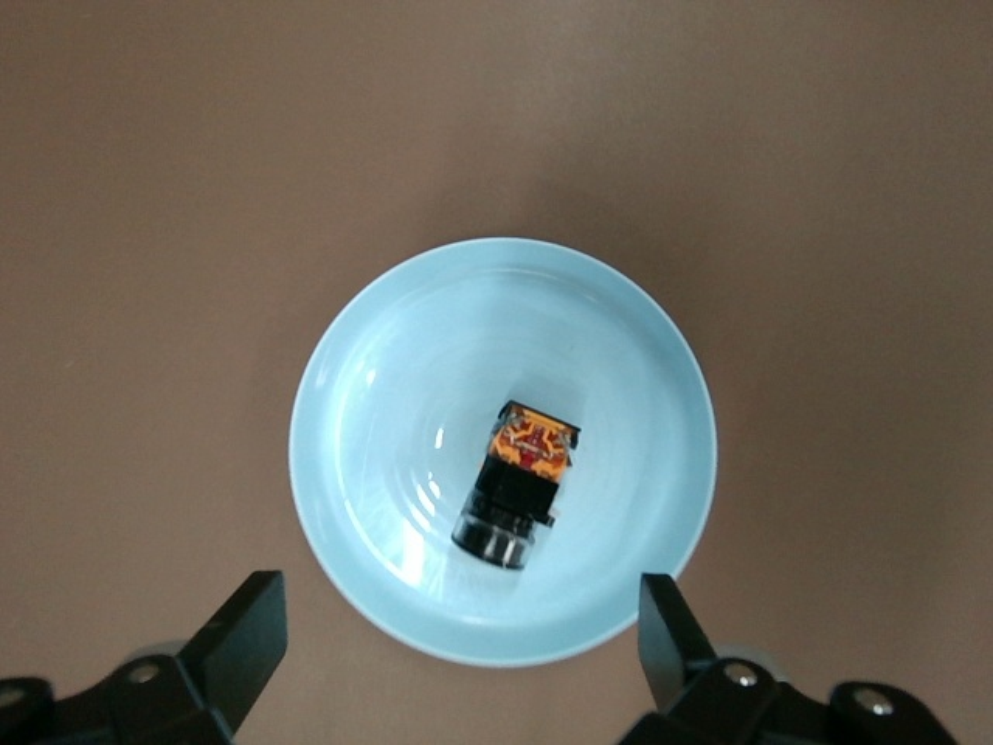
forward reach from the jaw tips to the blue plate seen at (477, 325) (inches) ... 4.6
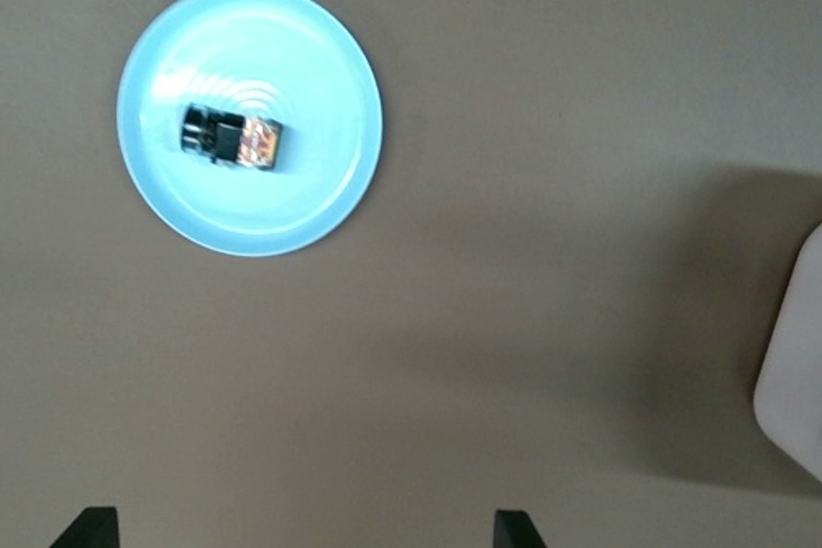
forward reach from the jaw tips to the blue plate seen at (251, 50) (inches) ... 11.9
